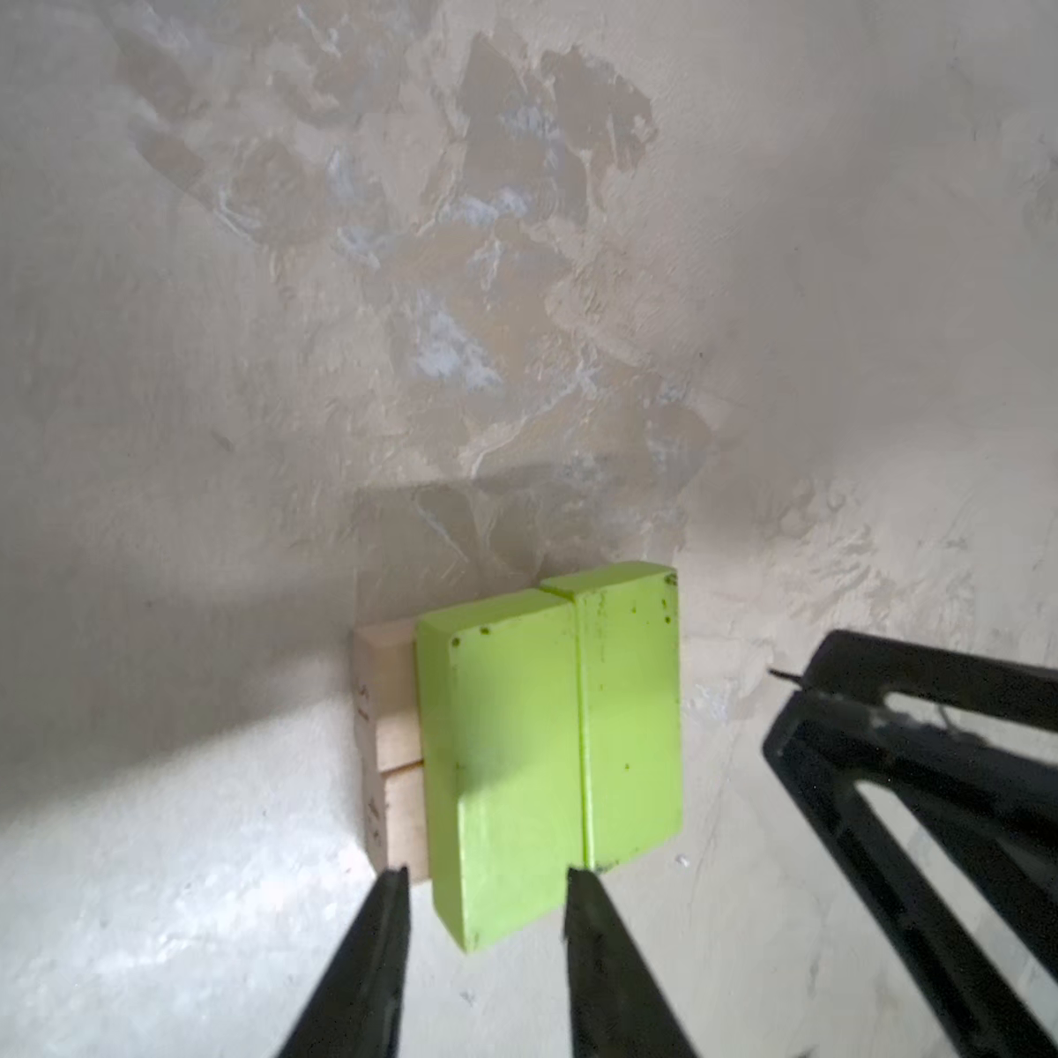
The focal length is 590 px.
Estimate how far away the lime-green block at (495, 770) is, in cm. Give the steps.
Actual span ≈ 3.2 cm
Opposite edges: (425, 773), (580, 767)
Apparent span = √((580 − 425)² + (773 − 767)²) = 155 px
Depth = focal length × actual span ÷ apparent span = 590 × 3.2 ÷ 155 = 12.2 cm
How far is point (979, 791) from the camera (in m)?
0.09
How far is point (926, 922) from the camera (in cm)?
9.6
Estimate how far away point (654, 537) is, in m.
0.17
